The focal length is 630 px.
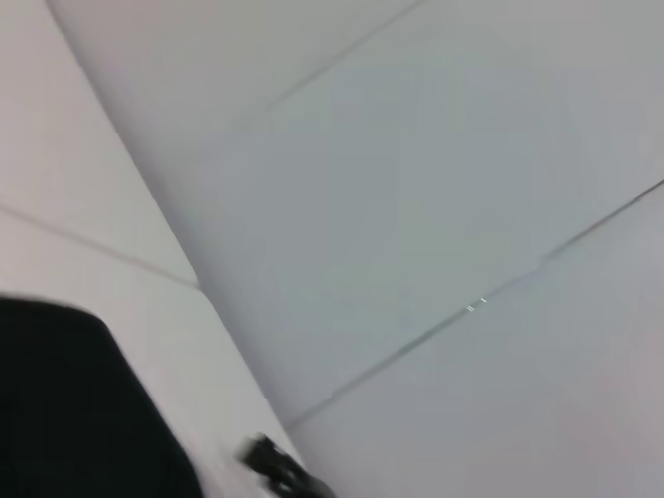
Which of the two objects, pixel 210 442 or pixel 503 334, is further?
pixel 503 334

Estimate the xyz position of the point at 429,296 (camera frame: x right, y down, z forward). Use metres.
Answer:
(0.127, 0.053, 0.768)

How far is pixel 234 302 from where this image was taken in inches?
32.32

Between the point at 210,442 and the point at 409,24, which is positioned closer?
the point at 210,442

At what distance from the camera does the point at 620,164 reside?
73.6 cm

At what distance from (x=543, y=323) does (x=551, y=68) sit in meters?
0.30

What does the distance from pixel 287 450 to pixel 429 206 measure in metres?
0.34

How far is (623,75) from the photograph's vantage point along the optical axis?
2.448ft

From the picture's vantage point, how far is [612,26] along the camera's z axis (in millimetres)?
753

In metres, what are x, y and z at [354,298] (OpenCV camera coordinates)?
(0.037, 0.057, 0.788)

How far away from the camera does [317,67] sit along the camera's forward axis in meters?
0.83

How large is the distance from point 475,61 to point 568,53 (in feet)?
0.35

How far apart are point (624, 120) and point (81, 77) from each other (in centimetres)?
70.0

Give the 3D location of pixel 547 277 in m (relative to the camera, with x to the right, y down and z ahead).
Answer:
(0.258, 0.028, 0.737)

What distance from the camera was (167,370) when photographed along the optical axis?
1.825 feet

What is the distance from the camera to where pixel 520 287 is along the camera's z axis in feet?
2.44

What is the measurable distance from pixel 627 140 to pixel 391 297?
327mm

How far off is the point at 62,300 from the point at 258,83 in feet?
1.56

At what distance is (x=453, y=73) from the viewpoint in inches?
31.09

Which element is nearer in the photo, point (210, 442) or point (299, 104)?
point (210, 442)

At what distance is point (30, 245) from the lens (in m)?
0.47
